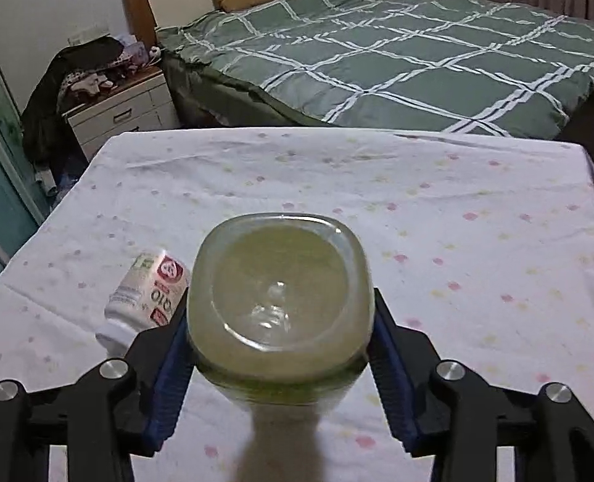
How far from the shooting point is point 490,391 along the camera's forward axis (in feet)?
0.222

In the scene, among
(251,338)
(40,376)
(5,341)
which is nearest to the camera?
(251,338)

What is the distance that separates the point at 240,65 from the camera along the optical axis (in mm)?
1331

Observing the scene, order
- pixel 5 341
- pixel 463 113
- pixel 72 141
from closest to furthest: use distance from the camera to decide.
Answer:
pixel 5 341, pixel 463 113, pixel 72 141

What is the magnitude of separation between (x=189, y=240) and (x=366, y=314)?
28.2 centimetres

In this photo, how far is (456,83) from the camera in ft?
2.904

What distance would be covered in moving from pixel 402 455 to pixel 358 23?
1.828 meters

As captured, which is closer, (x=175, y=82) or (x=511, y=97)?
(x=511, y=97)

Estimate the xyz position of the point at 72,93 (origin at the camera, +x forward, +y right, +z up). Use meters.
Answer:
(1.605, -1.165, 0.740)

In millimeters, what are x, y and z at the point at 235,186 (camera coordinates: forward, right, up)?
(401, -66, 58)

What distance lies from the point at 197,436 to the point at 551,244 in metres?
0.299

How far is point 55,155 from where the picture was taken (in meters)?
1.750

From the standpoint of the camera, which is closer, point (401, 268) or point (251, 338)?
point (251, 338)

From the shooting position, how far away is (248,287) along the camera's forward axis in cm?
10.4

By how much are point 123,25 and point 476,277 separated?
7.923 ft

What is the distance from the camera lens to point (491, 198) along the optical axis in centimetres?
31.0

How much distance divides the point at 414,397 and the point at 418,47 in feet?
4.579

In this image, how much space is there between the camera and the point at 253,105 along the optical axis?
46.66 inches

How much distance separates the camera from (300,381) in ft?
0.290

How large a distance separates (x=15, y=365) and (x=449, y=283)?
0.378 m

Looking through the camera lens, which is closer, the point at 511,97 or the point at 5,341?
the point at 5,341

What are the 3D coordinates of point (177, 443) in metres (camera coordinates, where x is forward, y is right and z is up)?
(0.210, -0.074, -0.132)

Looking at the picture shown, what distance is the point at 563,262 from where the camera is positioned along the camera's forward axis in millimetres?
247
